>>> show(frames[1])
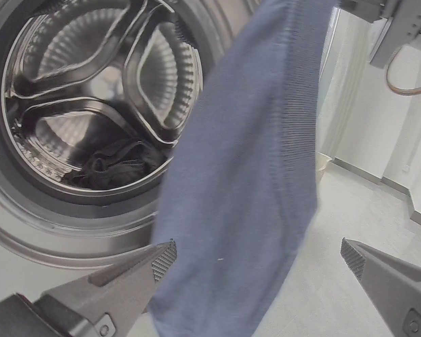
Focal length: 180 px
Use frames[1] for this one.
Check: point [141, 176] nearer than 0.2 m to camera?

No

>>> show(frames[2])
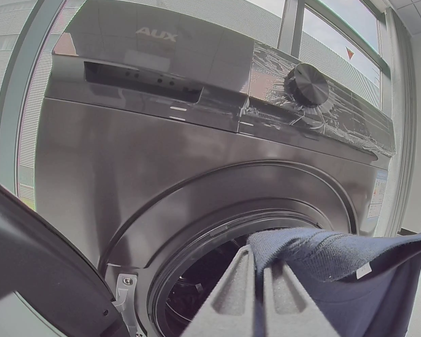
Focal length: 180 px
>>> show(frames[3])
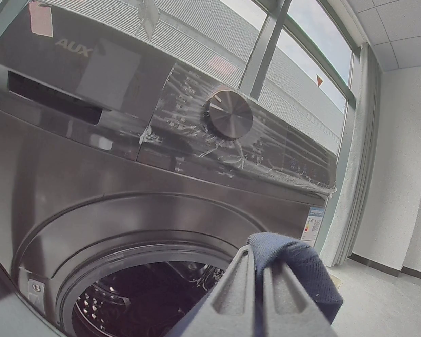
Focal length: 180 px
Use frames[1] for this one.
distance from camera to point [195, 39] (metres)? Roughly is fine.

About 0.20 m from the camera.

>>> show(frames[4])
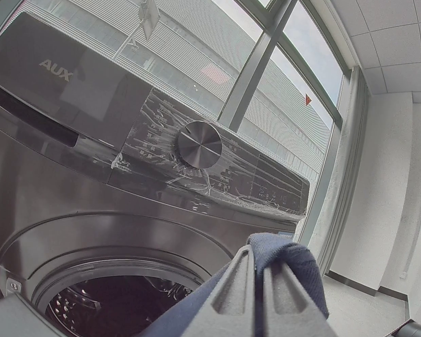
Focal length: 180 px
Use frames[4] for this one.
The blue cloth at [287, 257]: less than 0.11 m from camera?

Yes

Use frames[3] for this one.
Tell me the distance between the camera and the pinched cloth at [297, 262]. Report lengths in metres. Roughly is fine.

About 0.06 m from the camera.

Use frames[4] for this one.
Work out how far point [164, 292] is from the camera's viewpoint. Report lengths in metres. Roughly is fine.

0.55 m or so.

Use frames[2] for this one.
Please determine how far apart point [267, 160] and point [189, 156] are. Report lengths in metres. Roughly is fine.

0.09 m

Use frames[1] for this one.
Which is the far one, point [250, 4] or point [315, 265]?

Probably point [315, 265].

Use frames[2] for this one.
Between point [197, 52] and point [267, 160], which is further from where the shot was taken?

Point [267, 160] is the more distant one.

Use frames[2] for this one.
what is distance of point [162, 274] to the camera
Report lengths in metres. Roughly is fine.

0.19 m from the camera.

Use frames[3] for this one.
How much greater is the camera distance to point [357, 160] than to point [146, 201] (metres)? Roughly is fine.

1.23 m more distance.

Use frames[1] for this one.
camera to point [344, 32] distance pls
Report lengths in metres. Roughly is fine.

Depth: 1.13 m.

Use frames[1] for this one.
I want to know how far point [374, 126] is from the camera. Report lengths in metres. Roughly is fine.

The camera is 1.49 m from point [374, 126].

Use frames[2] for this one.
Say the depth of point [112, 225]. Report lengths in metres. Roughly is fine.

Approximately 0.18 m.

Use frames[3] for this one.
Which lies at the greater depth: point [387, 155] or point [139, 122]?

Point [387, 155] is farther.

